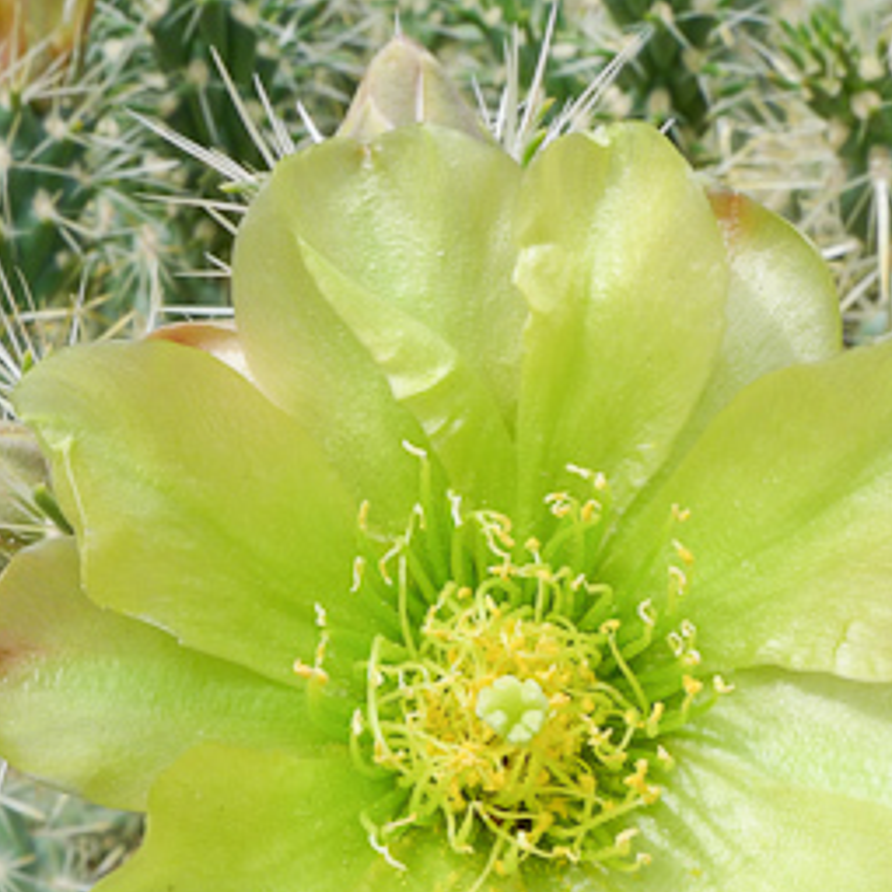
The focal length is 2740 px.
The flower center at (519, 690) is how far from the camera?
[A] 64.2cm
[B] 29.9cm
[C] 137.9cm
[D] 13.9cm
D
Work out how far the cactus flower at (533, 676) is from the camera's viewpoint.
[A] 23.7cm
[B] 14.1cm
B
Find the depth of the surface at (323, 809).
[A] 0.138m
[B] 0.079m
A
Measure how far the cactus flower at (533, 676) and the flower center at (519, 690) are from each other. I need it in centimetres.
0.2cm
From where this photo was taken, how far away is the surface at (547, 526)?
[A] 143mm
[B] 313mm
A
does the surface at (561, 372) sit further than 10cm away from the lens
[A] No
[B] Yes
B
